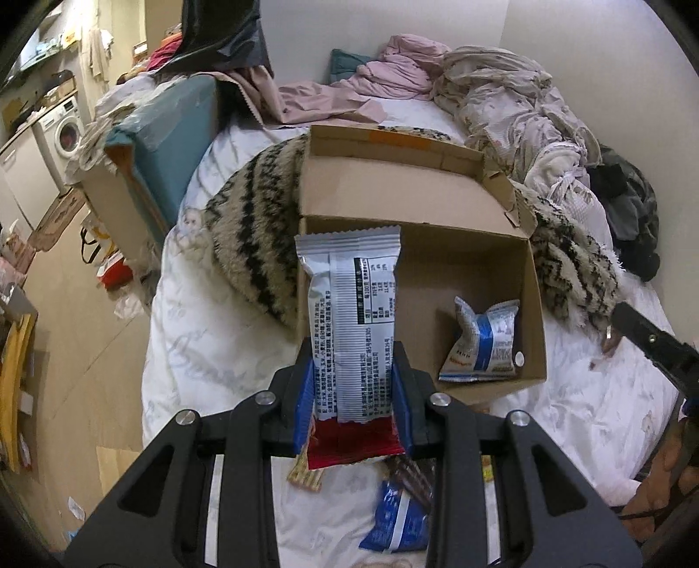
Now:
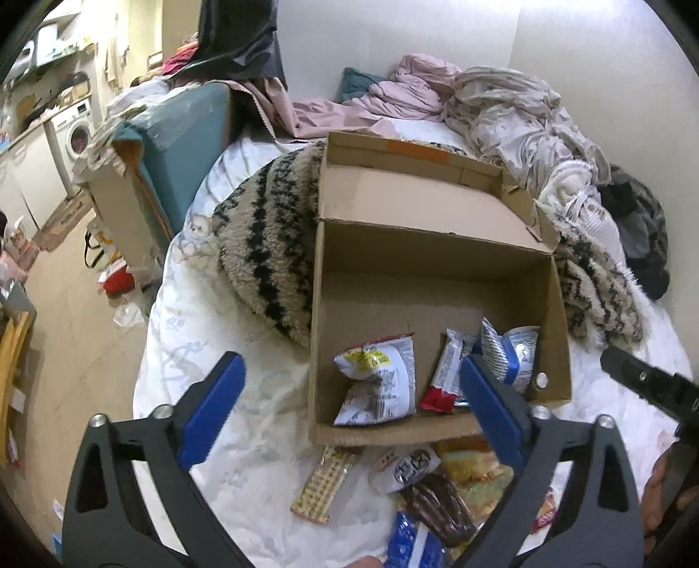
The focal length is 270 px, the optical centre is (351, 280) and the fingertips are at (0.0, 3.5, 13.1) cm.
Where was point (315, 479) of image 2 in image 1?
[308, 450]
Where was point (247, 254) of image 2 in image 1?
[238, 247]
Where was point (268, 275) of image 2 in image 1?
[258, 266]
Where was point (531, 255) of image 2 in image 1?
[507, 241]
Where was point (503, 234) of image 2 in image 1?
[480, 221]
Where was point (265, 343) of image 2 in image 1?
[259, 327]
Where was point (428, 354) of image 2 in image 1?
[409, 332]
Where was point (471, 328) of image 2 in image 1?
[450, 308]
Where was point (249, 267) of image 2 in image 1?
[241, 259]
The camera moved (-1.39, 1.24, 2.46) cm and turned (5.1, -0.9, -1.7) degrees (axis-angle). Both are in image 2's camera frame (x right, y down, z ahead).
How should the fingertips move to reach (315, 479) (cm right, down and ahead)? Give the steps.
Match in image 1: (308, 450)
Lens distortion: too large to triangulate
Estimated depth ~ 20.2 cm
Right of the camera ~ -3.4 cm
Down from the camera ~ 18.9 cm
From the fingertips = (right, down, depth) - fingertips = (-3.4, 18.9, 20.2) - (0.0, 3.5, 13.1) = (-3.4, 15.4, 7.1) cm
Between the fingers? no
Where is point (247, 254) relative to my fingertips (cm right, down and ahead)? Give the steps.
Match in image 1: (238, 247)
Lens distortion: too large to triangulate
Estimated depth ~ 28.7 cm
Right of the camera ~ -11.8 cm
Down from the camera ~ -2.9 cm
From the fingertips = (right, down, depth) - fingertips = (-11.8, -2.9, 28.7) - (0.0, 3.5, 13.1) = (-11.8, -6.4, 15.6) cm
Between the fingers? no
